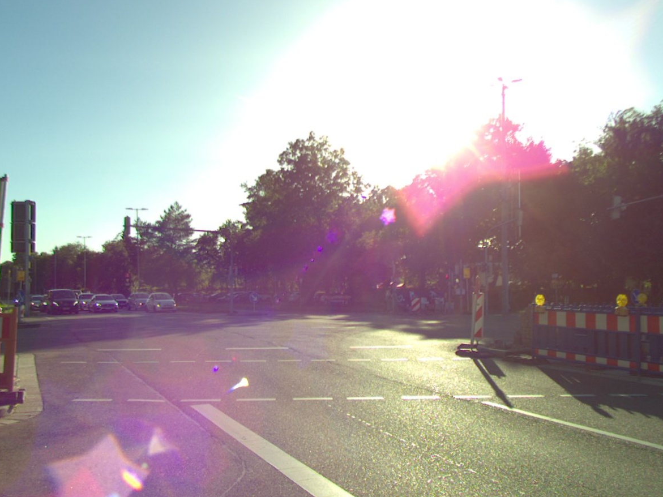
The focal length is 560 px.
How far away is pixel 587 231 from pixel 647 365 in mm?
42037

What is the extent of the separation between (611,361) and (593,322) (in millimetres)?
678

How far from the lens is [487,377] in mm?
9279

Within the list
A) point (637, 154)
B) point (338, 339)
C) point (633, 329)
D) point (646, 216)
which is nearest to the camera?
point (633, 329)

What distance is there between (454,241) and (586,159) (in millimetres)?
18810

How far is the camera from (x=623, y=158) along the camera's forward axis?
5497cm

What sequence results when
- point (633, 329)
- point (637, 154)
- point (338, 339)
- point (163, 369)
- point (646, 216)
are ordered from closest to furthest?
1. point (633, 329)
2. point (163, 369)
3. point (338, 339)
4. point (646, 216)
5. point (637, 154)

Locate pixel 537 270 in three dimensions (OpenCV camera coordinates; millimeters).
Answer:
(16931, 1816, 48462)

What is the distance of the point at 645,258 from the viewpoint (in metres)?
47.0

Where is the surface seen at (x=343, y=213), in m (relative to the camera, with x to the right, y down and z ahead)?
(1.24, -3.72, 62.38)

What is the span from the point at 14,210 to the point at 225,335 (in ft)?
86.3

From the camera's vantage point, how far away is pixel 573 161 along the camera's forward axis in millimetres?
61089

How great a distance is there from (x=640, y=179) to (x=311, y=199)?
2916 cm

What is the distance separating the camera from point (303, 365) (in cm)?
1064

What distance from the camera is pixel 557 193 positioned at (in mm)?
50220

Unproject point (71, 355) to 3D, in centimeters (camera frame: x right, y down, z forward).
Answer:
(-597, 237, 1239)

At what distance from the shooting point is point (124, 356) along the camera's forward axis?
1201 centimetres

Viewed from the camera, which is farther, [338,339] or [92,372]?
[338,339]

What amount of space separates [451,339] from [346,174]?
1748 inches

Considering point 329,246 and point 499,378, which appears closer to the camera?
point 499,378

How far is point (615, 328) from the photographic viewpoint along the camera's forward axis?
9.40 meters

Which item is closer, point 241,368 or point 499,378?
point 499,378

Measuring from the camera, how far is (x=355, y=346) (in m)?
14.3
